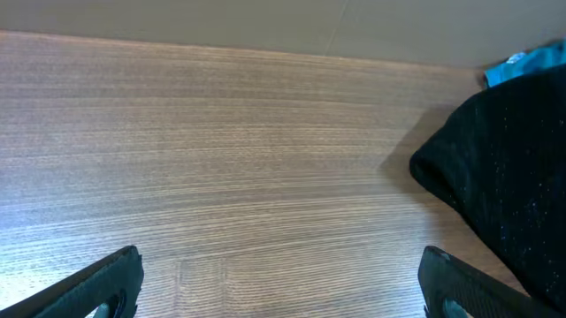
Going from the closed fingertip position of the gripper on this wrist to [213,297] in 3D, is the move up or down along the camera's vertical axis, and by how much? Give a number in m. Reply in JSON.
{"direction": "down", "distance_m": 0.076}

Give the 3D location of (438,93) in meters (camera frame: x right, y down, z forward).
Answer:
(0.236, -0.102, 0.435)

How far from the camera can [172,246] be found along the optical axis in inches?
9.55

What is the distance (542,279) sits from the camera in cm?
26.2

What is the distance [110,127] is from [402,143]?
1.102ft

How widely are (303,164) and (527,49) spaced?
1.492 ft

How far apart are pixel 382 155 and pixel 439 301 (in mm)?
274

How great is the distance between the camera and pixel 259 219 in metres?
0.270

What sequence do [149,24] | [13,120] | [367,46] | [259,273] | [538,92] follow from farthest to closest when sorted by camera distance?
[367,46], [149,24], [538,92], [13,120], [259,273]

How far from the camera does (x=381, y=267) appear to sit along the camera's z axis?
0.878 feet

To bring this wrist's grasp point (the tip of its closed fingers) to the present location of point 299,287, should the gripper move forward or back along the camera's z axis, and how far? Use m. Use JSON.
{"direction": "forward", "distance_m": 0.148}

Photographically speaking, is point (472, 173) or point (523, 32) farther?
point (523, 32)

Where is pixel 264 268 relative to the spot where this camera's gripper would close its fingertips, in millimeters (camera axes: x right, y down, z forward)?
(-15, 60, 152)

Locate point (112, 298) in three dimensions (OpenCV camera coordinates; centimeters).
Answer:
(-4.8, 3.9, 8.0)

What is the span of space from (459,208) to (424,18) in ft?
0.875

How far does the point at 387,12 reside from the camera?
0.384m

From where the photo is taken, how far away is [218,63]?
37.5cm

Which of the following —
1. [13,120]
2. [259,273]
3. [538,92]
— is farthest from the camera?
[538,92]

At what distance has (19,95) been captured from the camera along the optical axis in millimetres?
293

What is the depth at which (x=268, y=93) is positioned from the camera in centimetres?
36.4

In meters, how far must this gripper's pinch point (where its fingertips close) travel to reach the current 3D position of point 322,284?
0.175

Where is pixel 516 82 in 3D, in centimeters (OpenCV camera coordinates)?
(27.9, -9.3, 34.0)

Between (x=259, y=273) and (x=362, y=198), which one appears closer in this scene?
(x=259, y=273)

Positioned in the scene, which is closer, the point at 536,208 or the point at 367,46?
the point at 536,208

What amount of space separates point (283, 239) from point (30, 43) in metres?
0.370

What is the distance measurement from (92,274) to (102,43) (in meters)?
0.377

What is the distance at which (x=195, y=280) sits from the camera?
0.759 feet
